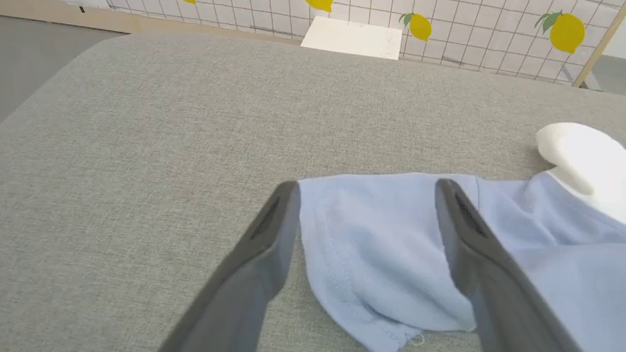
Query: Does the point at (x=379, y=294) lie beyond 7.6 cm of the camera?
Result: Yes.
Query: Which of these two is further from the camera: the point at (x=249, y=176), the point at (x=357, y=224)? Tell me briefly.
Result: The point at (x=249, y=176) is the farther one.
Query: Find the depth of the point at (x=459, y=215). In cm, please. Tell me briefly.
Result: That's 8.8 cm.
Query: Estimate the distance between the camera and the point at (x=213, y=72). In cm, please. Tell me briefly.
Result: Looks like 34.6 cm.
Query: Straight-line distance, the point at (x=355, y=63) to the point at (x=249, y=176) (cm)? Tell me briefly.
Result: I get 18.2 cm.
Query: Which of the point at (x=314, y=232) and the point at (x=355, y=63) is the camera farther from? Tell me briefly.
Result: Probably the point at (x=355, y=63).
